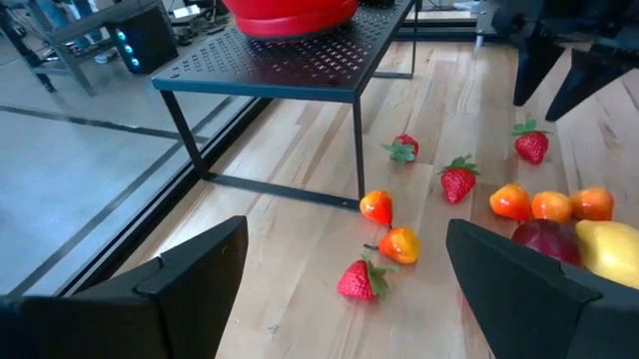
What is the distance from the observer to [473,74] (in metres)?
0.521

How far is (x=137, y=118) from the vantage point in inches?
94.16

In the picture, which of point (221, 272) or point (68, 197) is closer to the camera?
point (221, 272)

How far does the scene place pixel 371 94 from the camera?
51.7 cm

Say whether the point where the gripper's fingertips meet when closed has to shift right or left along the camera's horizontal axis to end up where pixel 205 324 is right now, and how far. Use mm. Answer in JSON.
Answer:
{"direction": "left", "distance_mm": 38}

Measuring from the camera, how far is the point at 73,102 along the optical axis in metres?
2.759

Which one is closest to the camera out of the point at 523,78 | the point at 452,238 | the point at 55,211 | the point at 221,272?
the point at 221,272

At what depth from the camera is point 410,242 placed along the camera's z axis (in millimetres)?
274

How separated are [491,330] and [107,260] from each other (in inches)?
13.84

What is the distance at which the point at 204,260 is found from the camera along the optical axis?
75 millimetres

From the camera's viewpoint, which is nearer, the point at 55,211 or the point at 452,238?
the point at 452,238

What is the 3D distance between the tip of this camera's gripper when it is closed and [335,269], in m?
0.191

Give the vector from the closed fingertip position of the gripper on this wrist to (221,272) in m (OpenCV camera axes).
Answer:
(-0.036, 0.004, -0.026)

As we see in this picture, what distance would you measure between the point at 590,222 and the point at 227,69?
34.8cm

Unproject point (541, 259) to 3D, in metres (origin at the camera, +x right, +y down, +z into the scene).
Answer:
(0.051, 0.018, 0.075)

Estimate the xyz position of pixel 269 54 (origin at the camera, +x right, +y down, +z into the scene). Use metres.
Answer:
(-0.054, -0.132, 0.333)

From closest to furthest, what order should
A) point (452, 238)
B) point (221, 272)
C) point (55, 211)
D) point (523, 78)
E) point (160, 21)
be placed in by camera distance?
point (221, 272)
point (452, 238)
point (523, 78)
point (55, 211)
point (160, 21)

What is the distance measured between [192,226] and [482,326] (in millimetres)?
325

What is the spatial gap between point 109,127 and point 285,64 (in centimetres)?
255.0

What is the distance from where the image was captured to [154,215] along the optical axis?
1.185 feet

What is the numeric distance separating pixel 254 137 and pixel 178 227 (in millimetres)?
173

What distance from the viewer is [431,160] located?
1.259ft

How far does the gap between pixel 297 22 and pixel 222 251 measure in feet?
0.972

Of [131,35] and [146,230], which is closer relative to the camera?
[146,230]

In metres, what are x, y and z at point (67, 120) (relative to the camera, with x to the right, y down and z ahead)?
(-2.014, -0.492, 2.532)

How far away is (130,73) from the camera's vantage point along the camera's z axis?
3.089 meters

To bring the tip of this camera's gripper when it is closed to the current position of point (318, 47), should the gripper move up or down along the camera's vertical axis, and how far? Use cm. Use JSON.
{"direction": "up", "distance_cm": 15.7}
